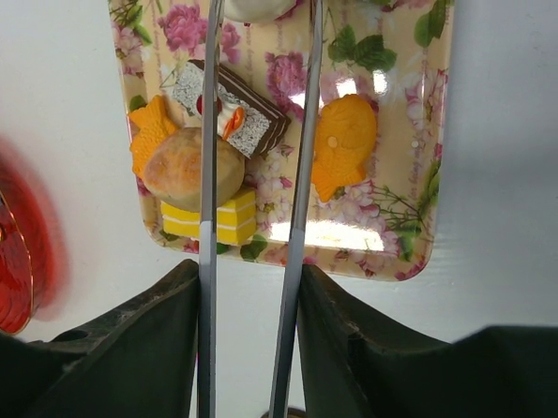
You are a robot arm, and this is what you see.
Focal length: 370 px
<question>Suppose the lens faces south horizontally: is the flowered tray seen at <387, 46> more to the west or east of the image centre?</question>
<answer>West.</answer>
<question>Shove the orange fish biscuit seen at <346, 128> away from the yellow cake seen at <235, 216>: does it go right or left in this picture?</question>
<answer>Right.</answer>
<question>In a sideways sweep starting at the far left edge of the camera view, does the gripper line up with the orange fish biscuit before or after its current spot?</question>
<answer>After.</answer>
<question>For a loop over y counting up from 0 in top-left-origin pixel coordinates, which is reached first, the yellow cake or the orange fish biscuit?</question>
<answer>The orange fish biscuit.</answer>
<question>In pixel coordinates with the origin at the top-left and y increasing downward, which has the smaller y value: the orange fish biscuit or the yellow cake?</question>
<answer>The orange fish biscuit.</answer>
